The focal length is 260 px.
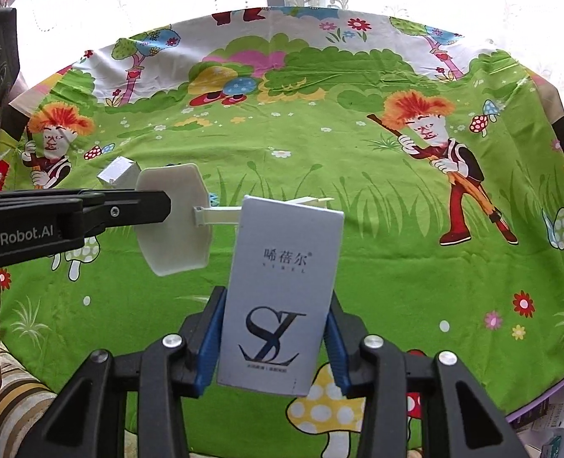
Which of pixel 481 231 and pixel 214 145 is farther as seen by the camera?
pixel 214 145

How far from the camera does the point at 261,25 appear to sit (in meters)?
0.368

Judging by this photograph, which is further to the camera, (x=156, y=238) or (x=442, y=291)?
(x=442, y=291)

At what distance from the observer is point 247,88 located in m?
0.370

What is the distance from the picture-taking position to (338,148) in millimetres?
284

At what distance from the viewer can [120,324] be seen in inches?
7.02

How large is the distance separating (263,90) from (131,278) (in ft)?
1.088

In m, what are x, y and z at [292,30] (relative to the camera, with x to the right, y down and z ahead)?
(0.022, -0.362, 0.367)

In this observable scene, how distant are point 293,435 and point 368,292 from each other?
4.72 inches

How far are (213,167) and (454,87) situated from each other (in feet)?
1.281

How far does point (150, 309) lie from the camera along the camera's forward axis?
18.6cm

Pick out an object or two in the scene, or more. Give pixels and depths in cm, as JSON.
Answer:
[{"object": "tall white cardboard box", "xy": [279, 298], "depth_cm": 9.7}]

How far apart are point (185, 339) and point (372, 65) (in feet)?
1.475

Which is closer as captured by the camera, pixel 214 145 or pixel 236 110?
pixel 214 145

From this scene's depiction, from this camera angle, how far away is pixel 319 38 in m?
0.364

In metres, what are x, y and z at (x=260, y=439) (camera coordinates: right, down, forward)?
(-0.013, 0.142, 0.130)

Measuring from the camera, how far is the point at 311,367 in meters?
0.096

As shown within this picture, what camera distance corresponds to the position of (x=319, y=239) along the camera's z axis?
9.9 cm
